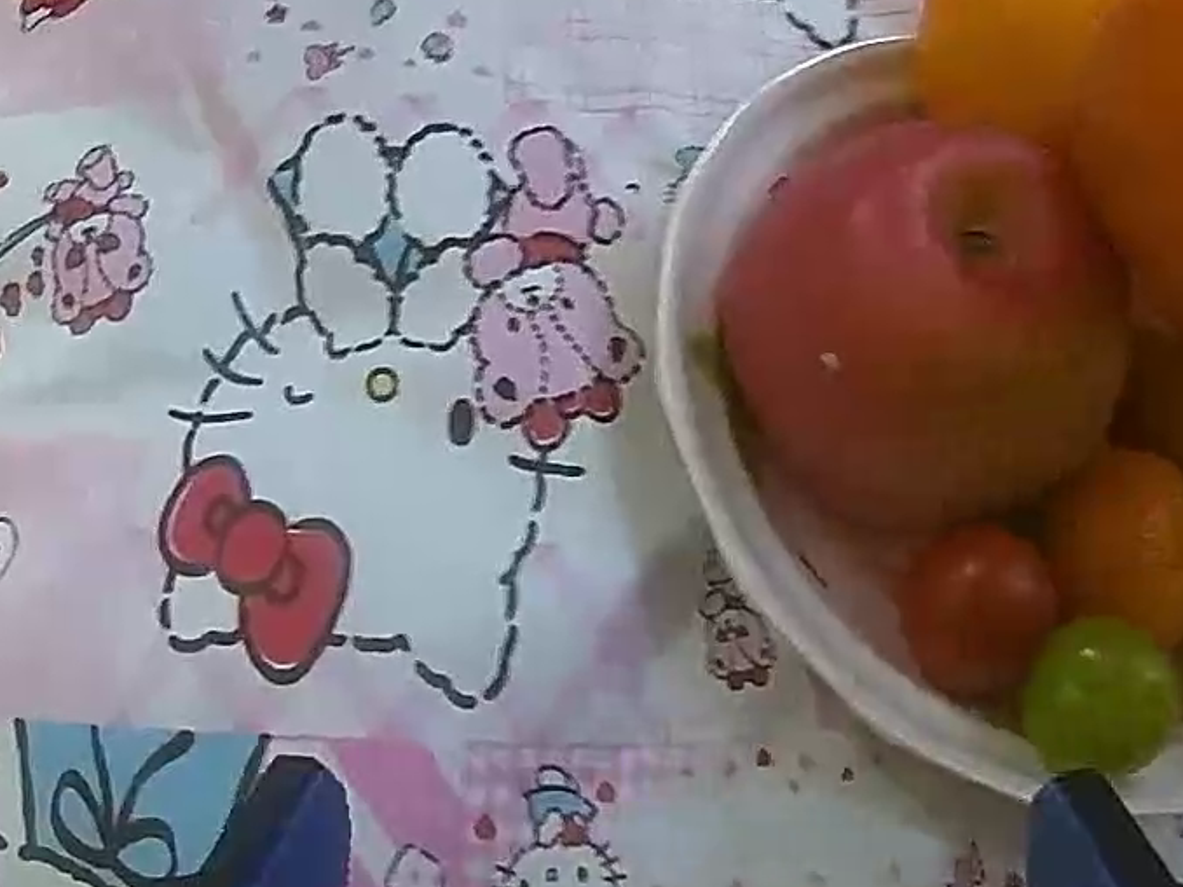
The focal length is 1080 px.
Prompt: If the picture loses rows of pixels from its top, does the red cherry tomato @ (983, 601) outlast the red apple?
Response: yes

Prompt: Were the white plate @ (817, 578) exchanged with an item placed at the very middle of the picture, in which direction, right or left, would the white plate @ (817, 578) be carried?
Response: left

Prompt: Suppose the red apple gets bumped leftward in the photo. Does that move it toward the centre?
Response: yes

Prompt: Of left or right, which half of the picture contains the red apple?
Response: right

